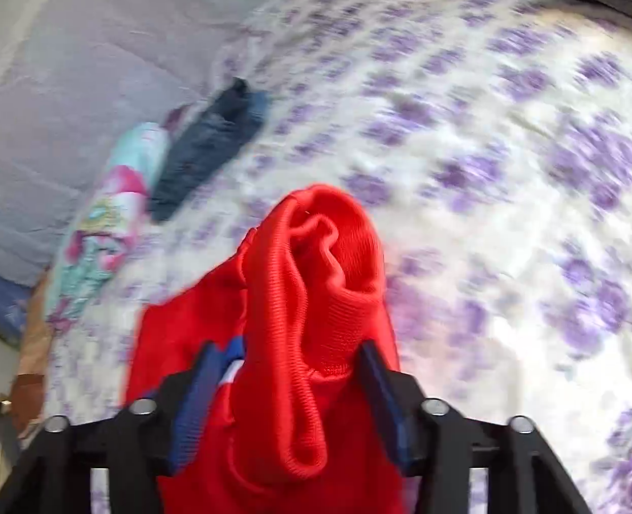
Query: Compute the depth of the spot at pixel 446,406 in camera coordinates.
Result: 3 inches
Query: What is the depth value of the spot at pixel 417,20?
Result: 13 inches
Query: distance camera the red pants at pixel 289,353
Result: 4 inches
